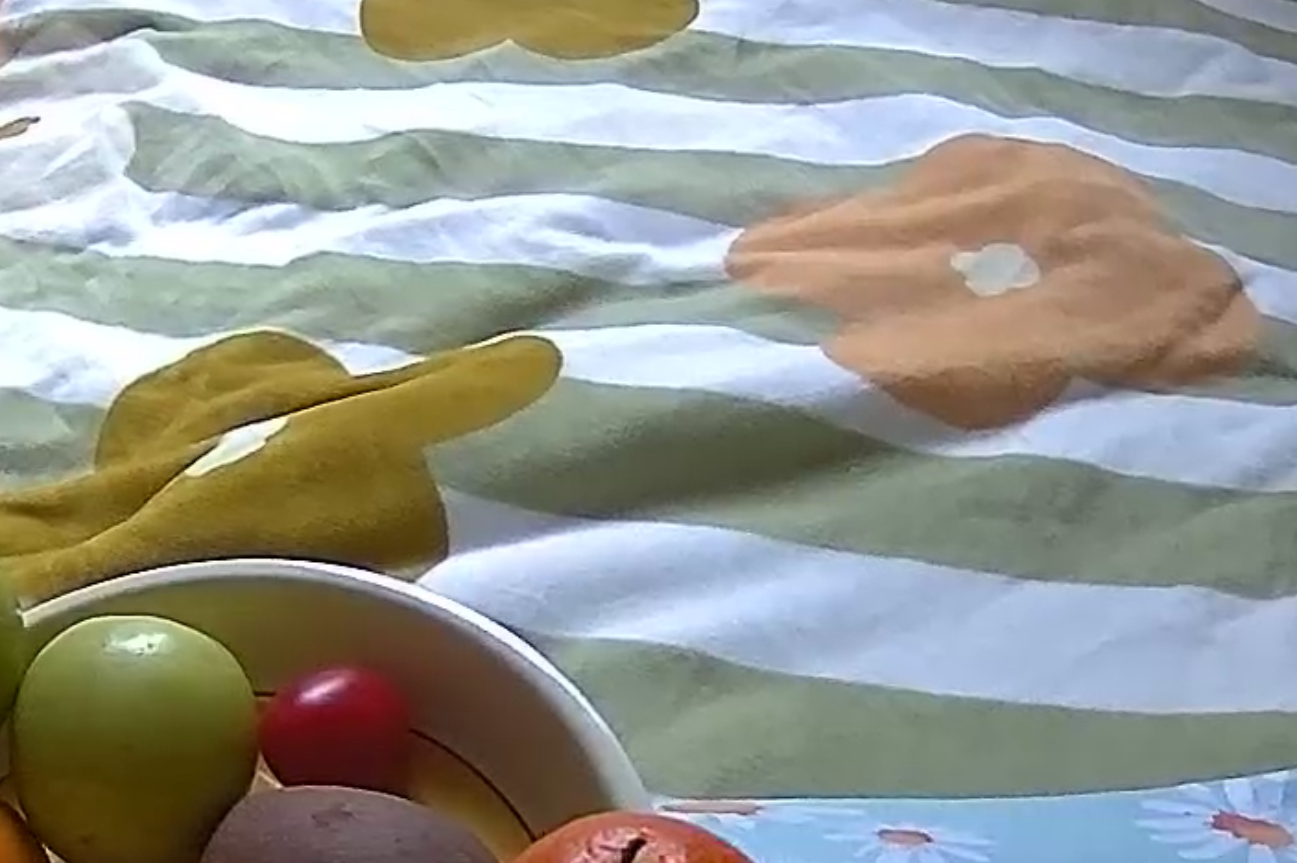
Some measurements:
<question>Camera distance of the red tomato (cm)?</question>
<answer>By my estimate, the red tomato is 28.5 centimetres from the camera.</answer>
